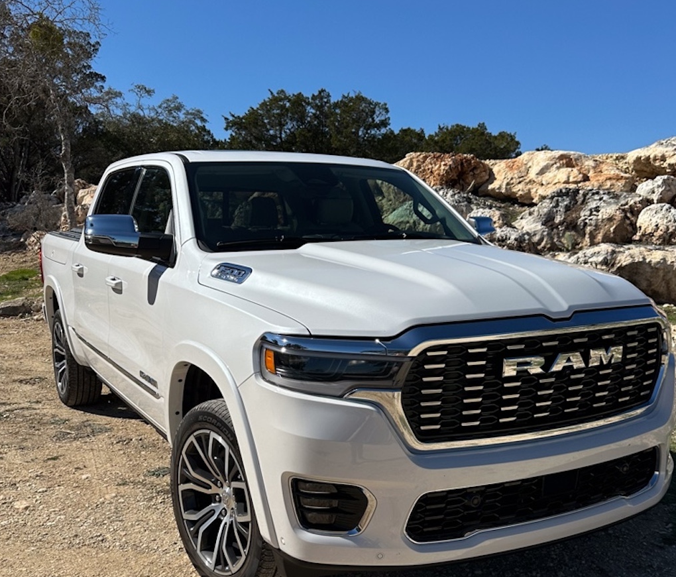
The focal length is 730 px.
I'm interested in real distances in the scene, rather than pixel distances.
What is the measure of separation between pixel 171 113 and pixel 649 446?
3397cm

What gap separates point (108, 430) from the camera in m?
5.20

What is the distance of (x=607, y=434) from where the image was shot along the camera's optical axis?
2657 millimetres

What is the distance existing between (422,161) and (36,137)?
17.3 metres

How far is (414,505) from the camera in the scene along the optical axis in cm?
236

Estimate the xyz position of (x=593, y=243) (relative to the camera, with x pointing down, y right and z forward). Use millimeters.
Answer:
(-598, 3391, 9624)

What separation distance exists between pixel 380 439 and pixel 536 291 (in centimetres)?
83

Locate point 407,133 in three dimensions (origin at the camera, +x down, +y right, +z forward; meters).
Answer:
(-7.19, 3.22, 33.98)

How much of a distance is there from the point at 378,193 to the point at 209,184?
107 centimetres

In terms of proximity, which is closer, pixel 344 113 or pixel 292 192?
pixel 292 192

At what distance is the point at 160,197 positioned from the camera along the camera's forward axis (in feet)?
13.5

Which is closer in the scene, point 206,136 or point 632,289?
point 632,289

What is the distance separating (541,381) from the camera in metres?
2.52

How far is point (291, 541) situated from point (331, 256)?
132cm

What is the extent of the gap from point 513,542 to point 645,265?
254 inches

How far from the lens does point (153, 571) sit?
10.6ft

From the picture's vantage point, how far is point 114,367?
4270 millimetres

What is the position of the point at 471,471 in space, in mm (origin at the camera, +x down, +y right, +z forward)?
(600, 438, 2371)

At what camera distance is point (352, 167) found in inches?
174

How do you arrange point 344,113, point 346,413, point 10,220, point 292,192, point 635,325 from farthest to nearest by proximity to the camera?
1. point 344,113
2. point 10,220
3. point 292,192
4. point 635,325
5. point 346,413

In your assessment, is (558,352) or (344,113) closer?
(558,352)

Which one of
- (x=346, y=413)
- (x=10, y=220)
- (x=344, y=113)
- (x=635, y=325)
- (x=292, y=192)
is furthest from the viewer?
(x=344, y=113)

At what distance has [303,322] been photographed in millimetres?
2488
